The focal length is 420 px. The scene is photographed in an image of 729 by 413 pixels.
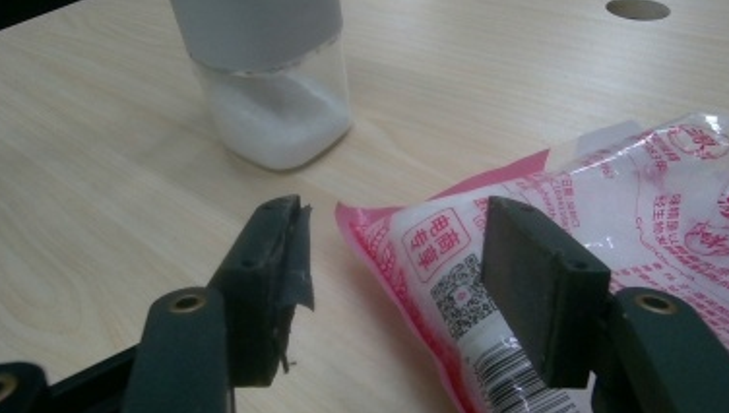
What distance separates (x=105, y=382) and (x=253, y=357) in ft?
0.071

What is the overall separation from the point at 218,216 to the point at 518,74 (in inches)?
9.08

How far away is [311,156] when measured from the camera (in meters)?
0.247

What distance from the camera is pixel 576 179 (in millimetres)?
157

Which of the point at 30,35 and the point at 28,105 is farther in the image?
the point at 30,35

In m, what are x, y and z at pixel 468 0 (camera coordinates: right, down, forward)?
(0.101, -0.201, 0.408)

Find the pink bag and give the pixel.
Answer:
[621, 235]

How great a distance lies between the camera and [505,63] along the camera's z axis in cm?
32.0

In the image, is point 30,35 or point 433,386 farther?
point 30,35

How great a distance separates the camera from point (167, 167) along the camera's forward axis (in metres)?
0.260

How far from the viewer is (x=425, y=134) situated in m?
0.264

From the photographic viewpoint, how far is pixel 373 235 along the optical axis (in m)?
0.185

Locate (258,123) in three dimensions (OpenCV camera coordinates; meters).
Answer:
(-0.057, -0.045, 0.225)

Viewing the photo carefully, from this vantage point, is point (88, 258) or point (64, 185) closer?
point (88, 258)

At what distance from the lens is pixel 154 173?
0.256 m

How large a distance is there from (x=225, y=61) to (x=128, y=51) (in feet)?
0.827

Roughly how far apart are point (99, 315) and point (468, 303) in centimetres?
16.5

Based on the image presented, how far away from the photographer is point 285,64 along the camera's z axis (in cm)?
20.1
